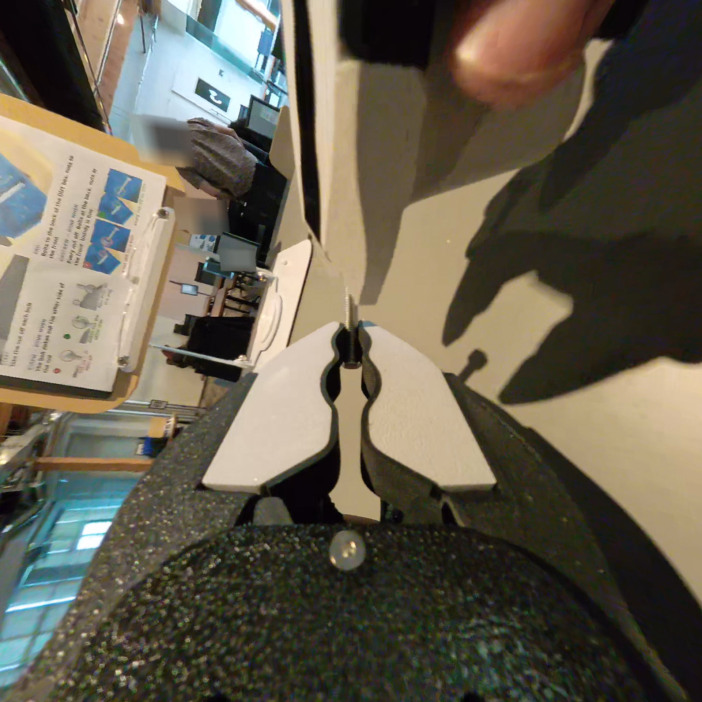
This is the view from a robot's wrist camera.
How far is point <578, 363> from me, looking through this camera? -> Around 4.3 inches.
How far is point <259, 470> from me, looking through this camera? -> Around 2.6 inches.
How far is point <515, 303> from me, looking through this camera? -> Around 5.3 inches.
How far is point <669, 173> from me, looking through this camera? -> Around 3.9 inches.
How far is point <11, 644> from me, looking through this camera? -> Around 173.4 inches.
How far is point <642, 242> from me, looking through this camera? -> Around 4.0 inches.
